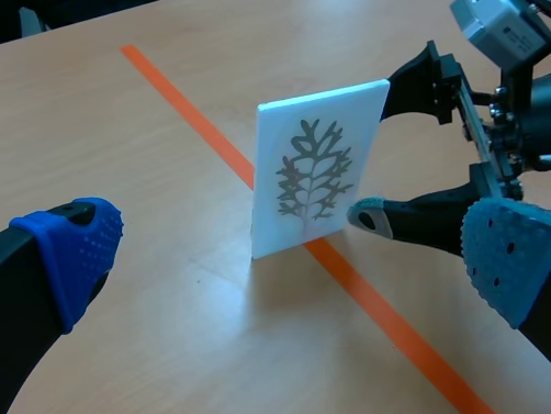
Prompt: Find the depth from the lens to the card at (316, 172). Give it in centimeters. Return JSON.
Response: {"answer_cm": 29.9}

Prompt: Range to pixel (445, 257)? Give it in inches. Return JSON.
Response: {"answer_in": 14.1}

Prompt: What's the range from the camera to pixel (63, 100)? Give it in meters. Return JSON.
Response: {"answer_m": 0.455}

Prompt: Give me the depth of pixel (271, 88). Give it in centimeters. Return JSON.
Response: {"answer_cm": 48.4}

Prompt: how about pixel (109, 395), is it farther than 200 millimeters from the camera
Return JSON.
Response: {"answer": true}

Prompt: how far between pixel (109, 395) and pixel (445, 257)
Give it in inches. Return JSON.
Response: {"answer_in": 10.7}

